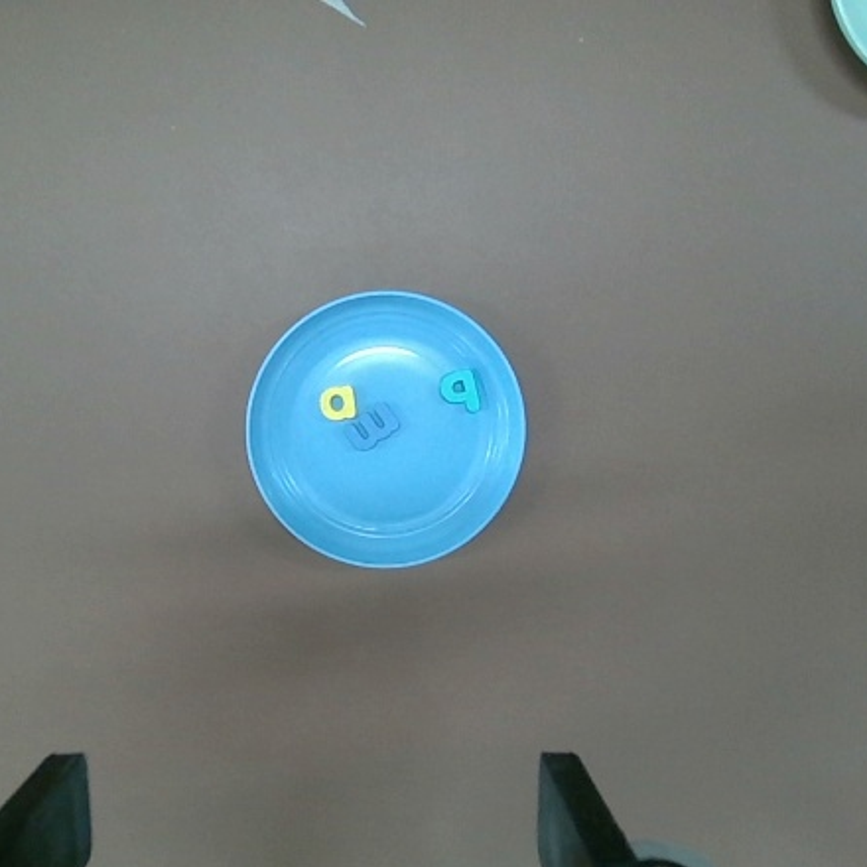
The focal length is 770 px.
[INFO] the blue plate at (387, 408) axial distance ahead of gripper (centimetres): 40
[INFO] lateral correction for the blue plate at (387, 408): right
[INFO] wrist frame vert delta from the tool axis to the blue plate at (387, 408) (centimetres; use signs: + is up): +8
